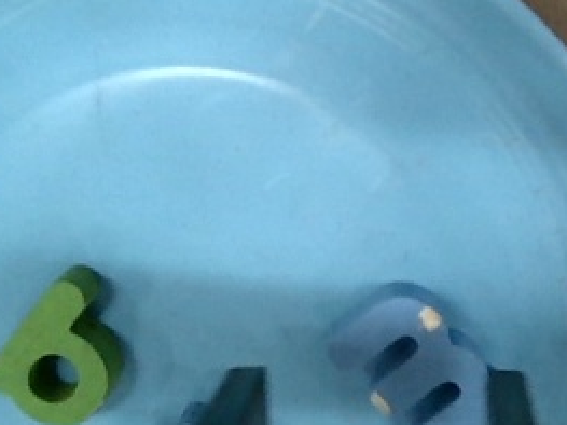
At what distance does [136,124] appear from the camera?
0.18m

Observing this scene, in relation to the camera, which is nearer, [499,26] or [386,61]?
[499,26]

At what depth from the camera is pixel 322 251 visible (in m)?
0.18

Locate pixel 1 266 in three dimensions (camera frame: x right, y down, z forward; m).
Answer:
(-0.060, 0.011, 0.194)

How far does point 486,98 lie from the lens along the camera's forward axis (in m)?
0.16

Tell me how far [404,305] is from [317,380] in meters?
0.03

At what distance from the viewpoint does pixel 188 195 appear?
181 millimetres

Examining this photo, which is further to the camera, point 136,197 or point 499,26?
point 136,197

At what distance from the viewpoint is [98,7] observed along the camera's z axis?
170 mm

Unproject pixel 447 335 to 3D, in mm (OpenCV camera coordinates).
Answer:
(34, 25, 172)

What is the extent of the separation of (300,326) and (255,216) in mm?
26

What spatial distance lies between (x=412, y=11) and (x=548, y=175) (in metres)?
0.04

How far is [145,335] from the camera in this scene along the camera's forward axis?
0.19m

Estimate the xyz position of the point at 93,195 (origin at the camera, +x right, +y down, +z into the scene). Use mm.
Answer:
(-39, -4, 185)

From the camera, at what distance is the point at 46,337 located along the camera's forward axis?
18.8 cm

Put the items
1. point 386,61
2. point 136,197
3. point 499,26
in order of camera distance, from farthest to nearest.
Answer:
point 136,197 → point 386,61 → point 499,26

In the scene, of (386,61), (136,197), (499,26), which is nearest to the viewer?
(499,26)

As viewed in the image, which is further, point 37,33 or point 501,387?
point 37,33

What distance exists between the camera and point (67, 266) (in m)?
0.19

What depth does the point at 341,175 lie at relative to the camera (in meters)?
0.17

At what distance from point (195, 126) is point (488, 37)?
6.4 centimetres

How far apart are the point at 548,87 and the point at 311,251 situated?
0.205 ft

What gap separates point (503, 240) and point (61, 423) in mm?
102
